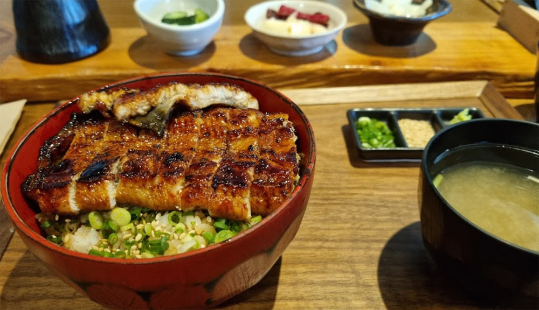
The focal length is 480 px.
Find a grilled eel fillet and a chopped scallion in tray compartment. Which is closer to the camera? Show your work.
Grilled eel fillet: pixel (168, 163), depth: about 24.7 cm
Chopped scallion in tray compartment: pixel (374, 133), depth: about 36.2 cm
Compare the depths: 24.7 < 36.2
Closer: grilled eel fillet
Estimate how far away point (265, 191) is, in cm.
23.7
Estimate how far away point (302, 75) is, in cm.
43.2
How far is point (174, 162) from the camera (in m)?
0.248
